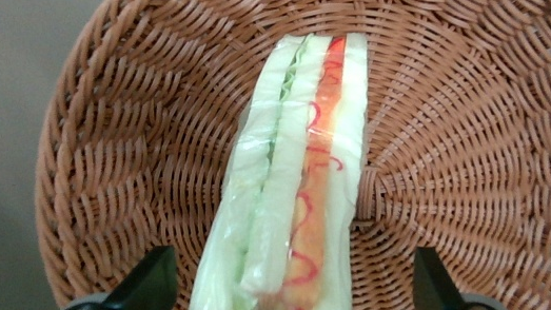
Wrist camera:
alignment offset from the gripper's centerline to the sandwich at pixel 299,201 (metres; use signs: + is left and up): -0.002, 0.029
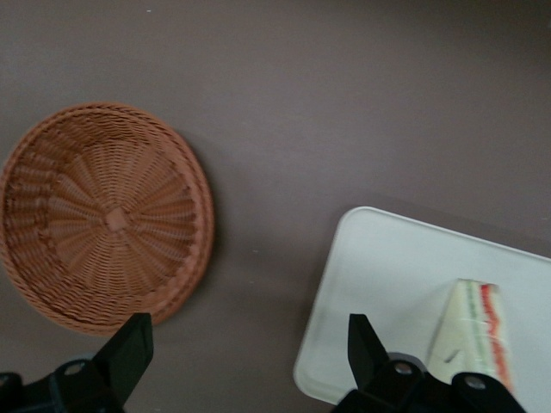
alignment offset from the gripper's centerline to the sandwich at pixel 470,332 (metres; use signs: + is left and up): -0.242, -0.129
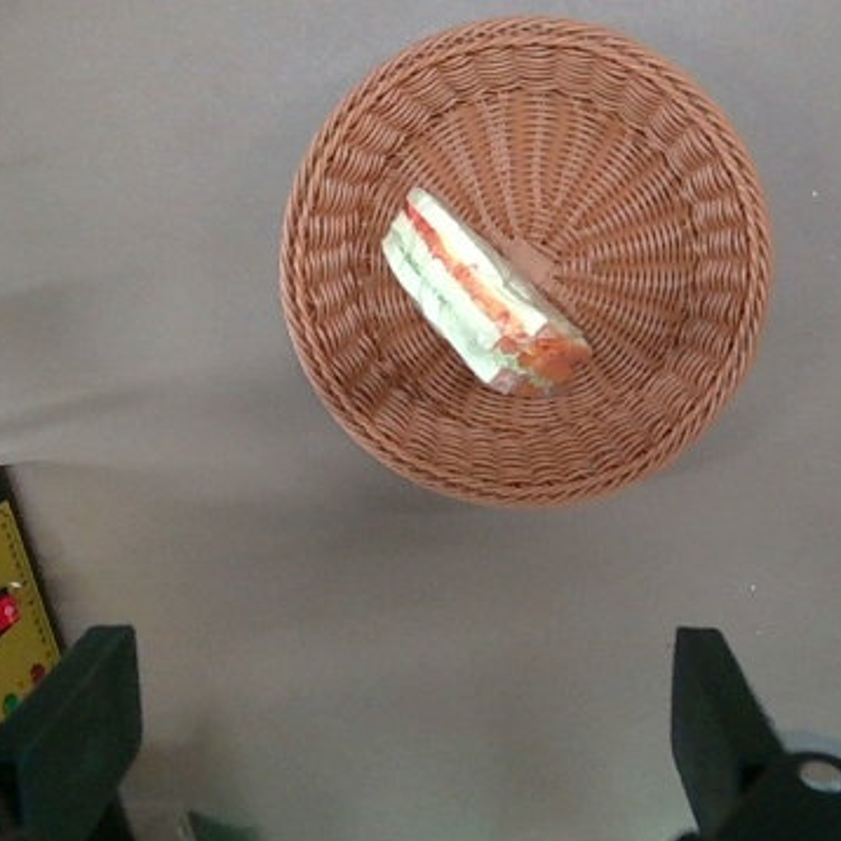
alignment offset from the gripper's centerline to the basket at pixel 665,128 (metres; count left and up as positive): -0.126, 0.120
